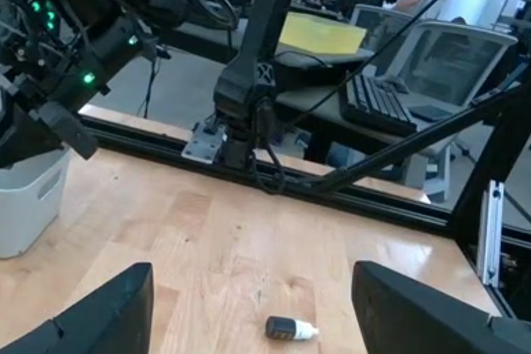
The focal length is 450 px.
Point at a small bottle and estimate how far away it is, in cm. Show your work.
Position in the image: (284, 329)
Endpoints: (265, 326), (319, 332)
Size in the image = sqrt((319 - 265)**2 + (332 - 326)**2) = 54 px
Actual size ~ 5.4 cm
Distance from the camera = focal length * actual size / size in the image = 450 * 5.4 / 54 = 45.0 cm
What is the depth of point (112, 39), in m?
0.432
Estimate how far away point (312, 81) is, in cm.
108.2
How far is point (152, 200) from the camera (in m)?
0.593
